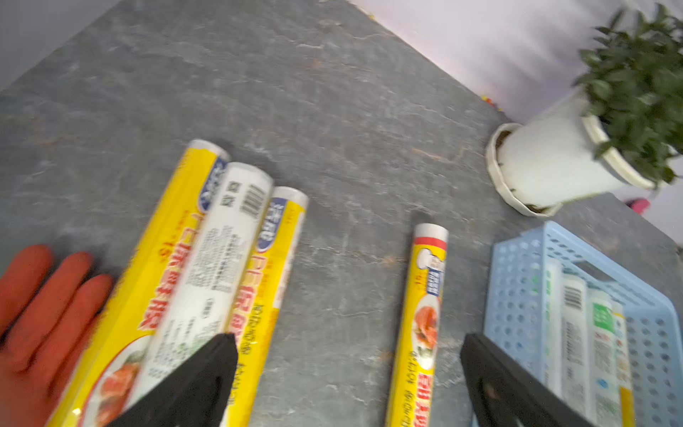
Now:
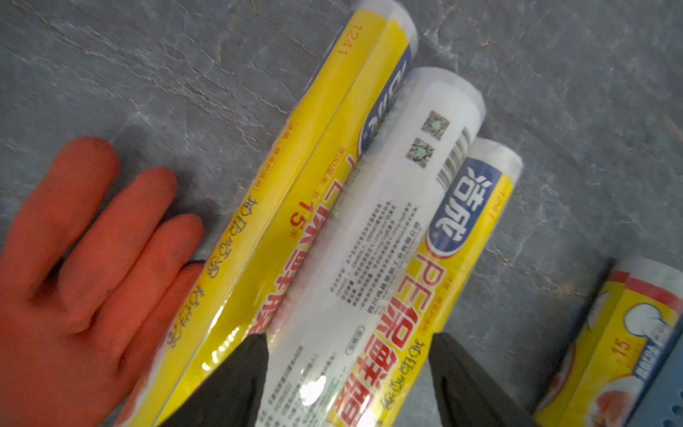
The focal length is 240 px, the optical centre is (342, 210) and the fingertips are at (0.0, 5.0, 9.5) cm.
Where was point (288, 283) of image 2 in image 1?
[167, 292]
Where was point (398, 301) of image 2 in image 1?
[243, 286]
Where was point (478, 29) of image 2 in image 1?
[278, 135]
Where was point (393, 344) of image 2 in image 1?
[242, 311]
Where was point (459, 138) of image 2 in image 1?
[250, 189]
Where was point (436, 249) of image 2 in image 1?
[259, 249]
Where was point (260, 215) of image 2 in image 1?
[141, 255]
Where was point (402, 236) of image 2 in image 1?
[225, 243]
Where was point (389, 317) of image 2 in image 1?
[238, 297]
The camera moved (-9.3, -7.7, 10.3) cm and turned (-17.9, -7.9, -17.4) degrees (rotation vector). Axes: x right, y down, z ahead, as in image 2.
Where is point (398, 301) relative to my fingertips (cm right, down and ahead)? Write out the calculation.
Same point in image 1: (243, 286)
Lens distortion: small
Corrected for the turn = (243, 286) rotated by (17.9, 7.9, 17.4) degrees = (276, 183)
Disparity in x = 276 − 398 = -122 px
Pixels from centre = 276 − 342 = -66 px
Depth = (focal length × move right − pixels from centre × move ahead) ÷ disparity = (240 × (-9.3) − (-66) × 10.3) ÷ (-122) = (-2232 − (-679.8)) ÷ (-122) = -1552.2 ÷ (-122) = 12.7 cm
Right of the camera ≈ 3.0 cm
Down from the camera ≈ 4.5 cm
From the fingertips = (right, down, depth) − fingertips = (3.0, 4.5, 12.7) − (0.0, 5.0, 9.5) = (3.0, -0.5, 3.2) cm
If I closed now, would that point be between the fingertips? no
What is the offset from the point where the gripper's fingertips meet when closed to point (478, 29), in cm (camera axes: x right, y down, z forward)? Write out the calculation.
Same point in image 1: (278, 135)
Lens distortion: small
Corrected for the turn = (278, 135) rotated by (17.9, 7.9, 17.4) degrees = (346, 30)
Disparity in x = 346 − 478 = -132 px
Pixels from centre = 346 − 342 = 4 px
Depth = (focal length × move right − pixels from centre × move ahead) ÷ disparity = (240 × (-9.3) − 4 × 10.3) ÷ (-132) = (-2232 − 41.2) ÷ (-132) = -2273.2 ÷ (-132) = 17.2 cm
Right of the camera ≈ 9.8 cm
Down from the camera ≈ -12.2 cm
From the fingertips = (right, down, depth) − fingertips = (9.8, -12.2, 17.2) − (0.0, 5.0, 9.5) = (9.8, -17.2, 7.7) cm
If I closed now, would that point be between the fingertips? no
